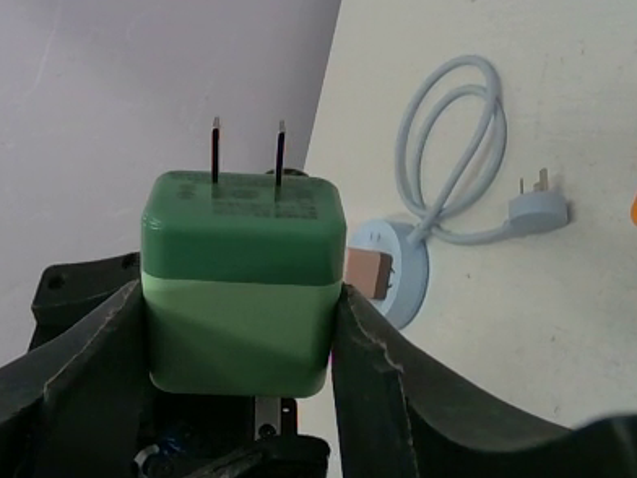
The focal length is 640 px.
Between the point at (277, 96) and the point at (600, 142), which is nearer the lens? the point at (600, 142)
How far into the scene is the point at (255, 356), counting from the camera in inches? about 5.3 inches
The point at (101, 96) further away than the point at (598, 404)? yes
Give the depth of the point at (124, 319) relative to the camera. (Unit: inches) about 4.6 inches
